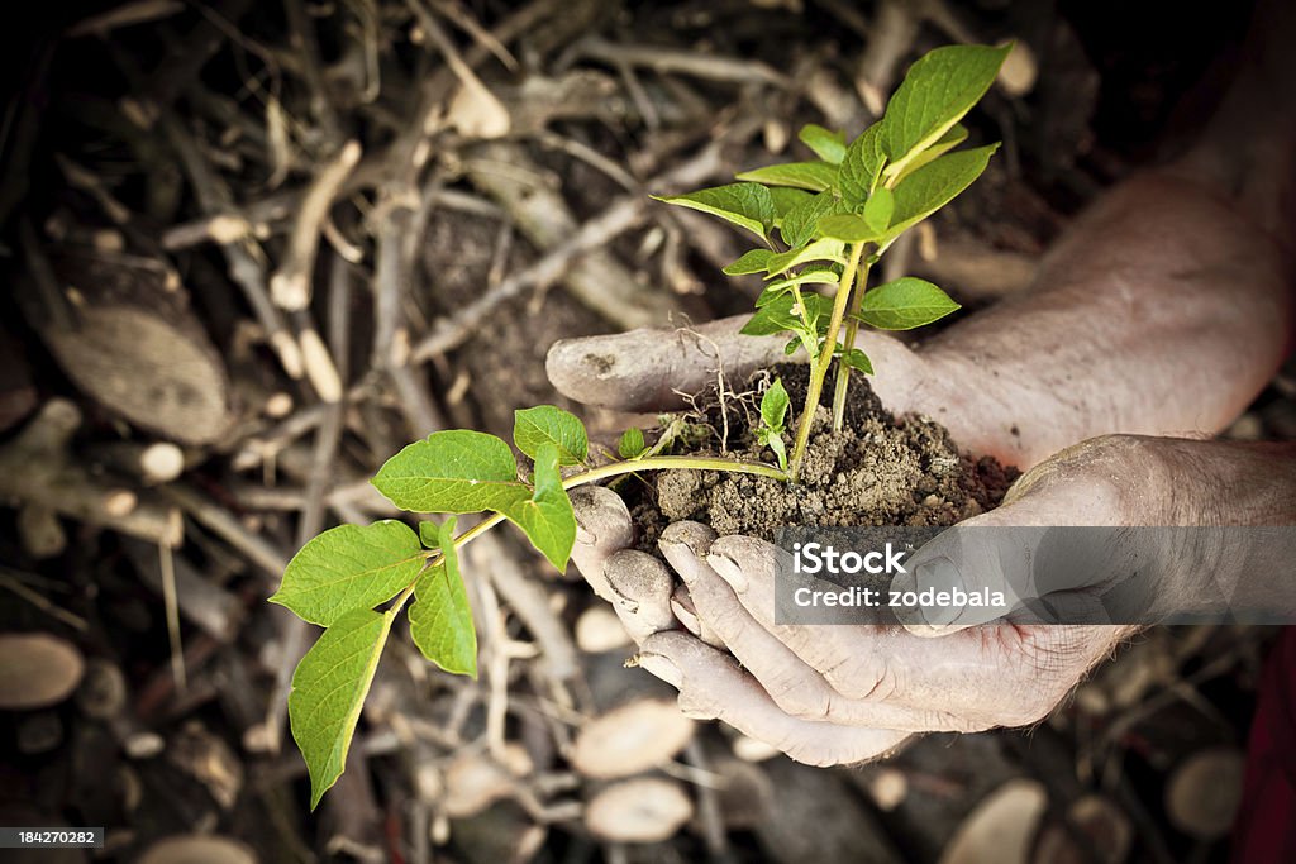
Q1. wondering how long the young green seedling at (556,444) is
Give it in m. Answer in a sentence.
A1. Physically, the young green seedling at (556,444) is about 0.290 metres in length.

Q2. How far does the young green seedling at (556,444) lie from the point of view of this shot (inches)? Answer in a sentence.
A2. The young green seedling at (556,444) is at a depth of 15.8 inches.

